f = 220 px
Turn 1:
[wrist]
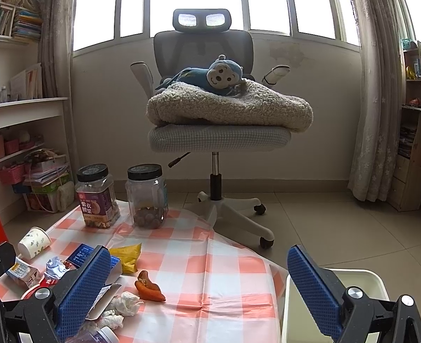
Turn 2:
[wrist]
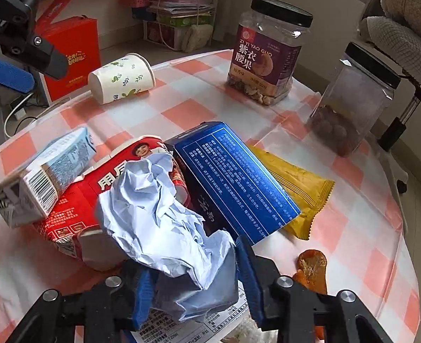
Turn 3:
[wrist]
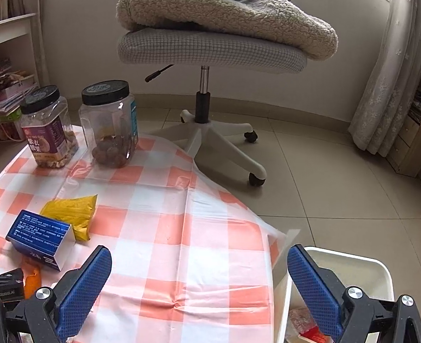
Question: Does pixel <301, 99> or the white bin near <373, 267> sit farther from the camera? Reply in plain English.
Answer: Pixel <301, 99> is farther.

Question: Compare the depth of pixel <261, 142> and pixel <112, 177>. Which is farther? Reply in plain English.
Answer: The farther one is pixel <261, 142>.

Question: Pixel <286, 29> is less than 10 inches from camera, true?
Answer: no

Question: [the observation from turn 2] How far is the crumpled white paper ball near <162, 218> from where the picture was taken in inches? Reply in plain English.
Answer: That's 4.0 inches.

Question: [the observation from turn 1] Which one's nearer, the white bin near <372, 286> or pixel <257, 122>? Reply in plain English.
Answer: The nearer one is the white bin near <372, 286>.

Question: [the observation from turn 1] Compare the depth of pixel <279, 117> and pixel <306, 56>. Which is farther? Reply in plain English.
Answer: My answer is pixel <306, 56>.

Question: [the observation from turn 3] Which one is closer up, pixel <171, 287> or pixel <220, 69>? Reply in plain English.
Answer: Pixel <171, 287>, it seems.

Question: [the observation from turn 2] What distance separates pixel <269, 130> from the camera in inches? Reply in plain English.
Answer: Its depth is about 11.9 inches.

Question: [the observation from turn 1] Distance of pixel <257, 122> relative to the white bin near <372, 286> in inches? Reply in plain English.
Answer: Close to 22.3 inches.

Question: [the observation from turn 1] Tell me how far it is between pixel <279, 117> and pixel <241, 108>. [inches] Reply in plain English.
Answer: Around 5.5 inches, point to point.

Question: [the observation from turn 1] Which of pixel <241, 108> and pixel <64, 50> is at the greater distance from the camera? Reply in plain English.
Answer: It would be pixel <64, 50>.

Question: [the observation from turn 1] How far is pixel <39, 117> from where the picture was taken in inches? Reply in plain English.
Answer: Pixel <39, 117> sits about 40.0 inches away.

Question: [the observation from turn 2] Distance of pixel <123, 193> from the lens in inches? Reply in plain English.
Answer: Maybe 4.1 inches.

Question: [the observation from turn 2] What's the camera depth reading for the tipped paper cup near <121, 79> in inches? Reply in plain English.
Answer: 10.7 inches from the camera.

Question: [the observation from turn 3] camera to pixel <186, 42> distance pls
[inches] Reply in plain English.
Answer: Depth: 15.2 inches.

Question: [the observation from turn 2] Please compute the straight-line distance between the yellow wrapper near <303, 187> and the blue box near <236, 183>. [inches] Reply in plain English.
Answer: I get 3.4 inches.

